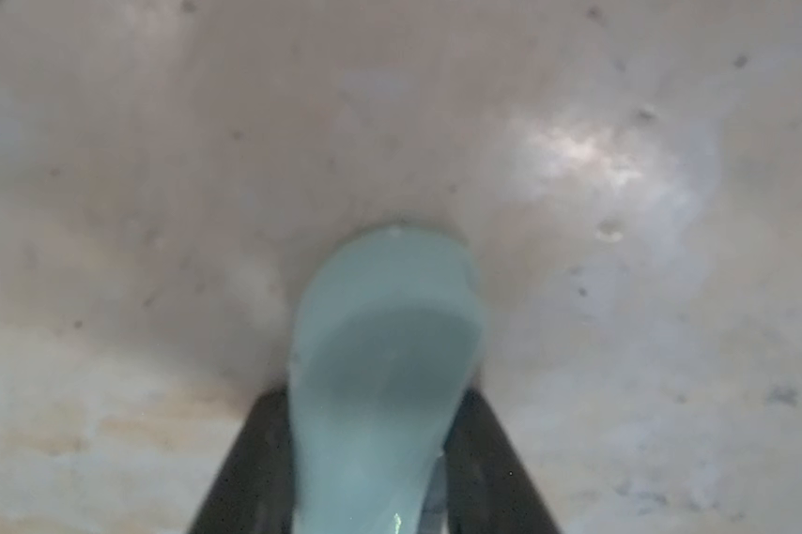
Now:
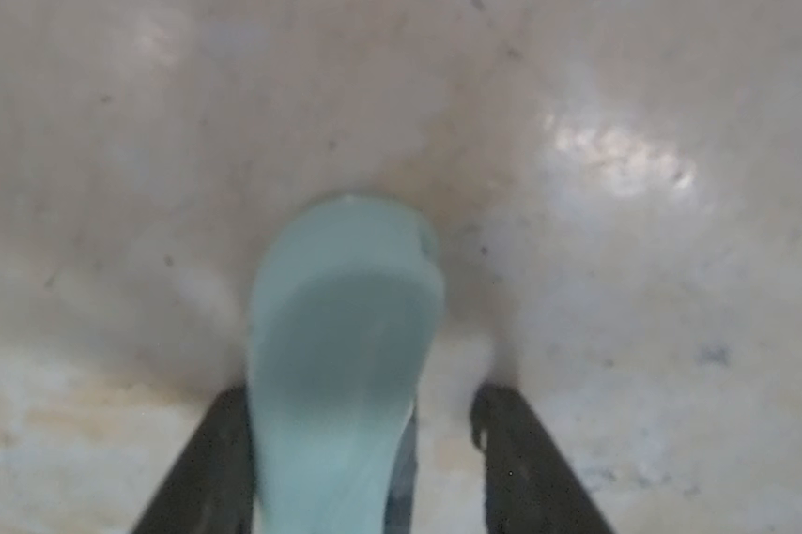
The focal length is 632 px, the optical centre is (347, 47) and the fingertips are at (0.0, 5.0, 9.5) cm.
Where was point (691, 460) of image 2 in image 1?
[743, 489]
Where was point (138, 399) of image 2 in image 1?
[216, 412]
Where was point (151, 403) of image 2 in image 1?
[227, 416]
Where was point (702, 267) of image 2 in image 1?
[787, 317]
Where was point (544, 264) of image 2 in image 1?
[637, 307]
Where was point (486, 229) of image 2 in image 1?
[588, 273]
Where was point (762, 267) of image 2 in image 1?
out of view
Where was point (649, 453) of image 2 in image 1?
[704, 481]
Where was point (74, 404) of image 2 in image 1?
[151, 415]
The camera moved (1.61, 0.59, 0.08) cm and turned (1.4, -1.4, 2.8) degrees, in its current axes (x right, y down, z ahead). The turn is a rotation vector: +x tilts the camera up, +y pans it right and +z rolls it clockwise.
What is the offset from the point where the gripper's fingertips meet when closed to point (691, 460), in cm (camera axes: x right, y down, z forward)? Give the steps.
Match in image 1: (743, 489)
Lens distortion: small
Corrected for the turn = (743, 489) rotated by (-1.4, 1.4, -2.8) degrees = (794, 499)
Shift in x = 794 - 691 = 103 px
Pixels from centre = 794 - 347 = 447 px
Depth = (focal length * move right - pixels from centre * move ahead) / shift = (632 * 1.61 - 447 * 0.08) / 103 = (1017.52 - 35.76) / 103 = 981.76 / 103 = 9.5 cm
Right of the camera ≈ 5.2 cm
Down from the camera ≈ 5.8 cm
Offset = (right, down, depth) - fingertips = (5.2, 5.8, 9.5) - (0.0, 5.0, 9.5) = (5.2, 0.8, 0.0) cm
If I closed now, would that point be between the fingertips? no
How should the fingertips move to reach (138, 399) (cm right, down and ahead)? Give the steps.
Match in image 1: (216, 412)
Lens distortion: small
Corrected for the turn = (216, 412) rotated by (-1.4, 1.4, -2.8) degrees = (249, 437)
Shift in x = 249 - 138 = 111 px
Pixels from centre = 249 - 347 = -98 px
Depth = (focal length * move right - pixels from centre * move ahead) / shift = (632 * 1.61 - (-98) * 0.08) / 111 = (1017.52 - (-7.84)) / 111 = 1025.36 / 111 = 9.2 cm
Right of the camera ≈ -3.1 cm
Down from the camera ≈ 4.8 cm
Offset = (right, down, depth) - fingertips = (-3.1, 4.8, 9.2) - (0.0, 5.0, 9.5) = (-3.1, -0.2, -0.3) cm
If I closed now, would that point be between the fingertips? maybe
